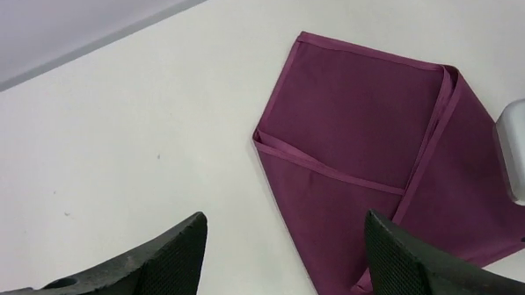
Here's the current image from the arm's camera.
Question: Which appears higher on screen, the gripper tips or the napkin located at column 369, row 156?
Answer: the napkin located at column 369, row 156

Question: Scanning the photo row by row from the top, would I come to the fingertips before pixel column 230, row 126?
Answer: no

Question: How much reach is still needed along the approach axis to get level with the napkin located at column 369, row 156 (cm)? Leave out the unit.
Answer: 17.8

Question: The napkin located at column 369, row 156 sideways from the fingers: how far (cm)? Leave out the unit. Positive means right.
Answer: 9.5

